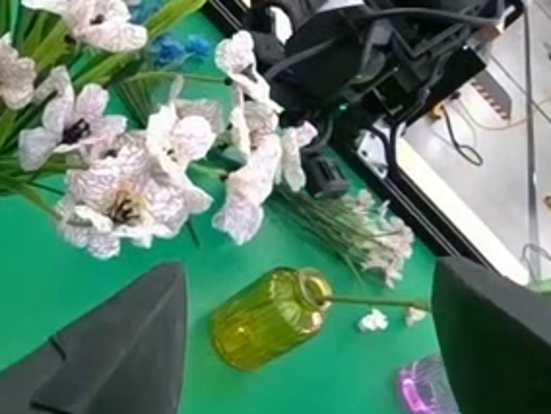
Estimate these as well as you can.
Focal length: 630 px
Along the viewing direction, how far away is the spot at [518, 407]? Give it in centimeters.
8.0 centimeters.

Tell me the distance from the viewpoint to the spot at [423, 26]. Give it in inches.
20.9 inches.

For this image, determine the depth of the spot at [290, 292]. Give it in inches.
19.2 inches.

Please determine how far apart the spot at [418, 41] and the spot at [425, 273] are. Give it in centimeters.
37.5 centimeters.

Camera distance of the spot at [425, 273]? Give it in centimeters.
82.4 centimeters.

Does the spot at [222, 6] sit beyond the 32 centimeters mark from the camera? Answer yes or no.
Yes.

